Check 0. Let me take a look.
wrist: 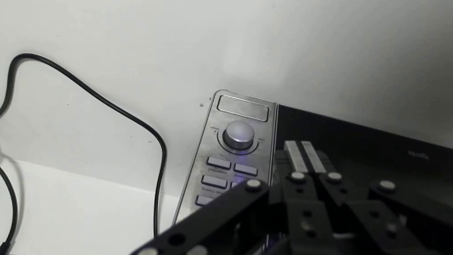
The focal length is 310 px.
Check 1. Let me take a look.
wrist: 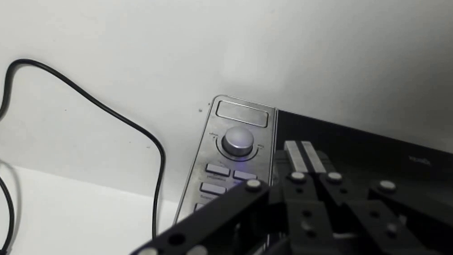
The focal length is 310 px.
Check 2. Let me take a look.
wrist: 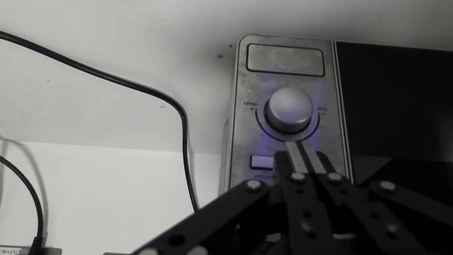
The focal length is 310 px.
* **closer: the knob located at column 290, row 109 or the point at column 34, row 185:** The knob located at column 290, row 109.
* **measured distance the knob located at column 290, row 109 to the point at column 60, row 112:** 34.6 centimeters.
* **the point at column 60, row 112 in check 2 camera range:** 42.5 centimeters.
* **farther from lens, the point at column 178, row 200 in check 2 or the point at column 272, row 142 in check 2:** The point at column 178, row 200 in check 2.
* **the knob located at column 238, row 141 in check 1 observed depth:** 31.1 centimeters.
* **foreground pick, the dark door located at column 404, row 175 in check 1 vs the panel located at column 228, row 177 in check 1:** The panel.
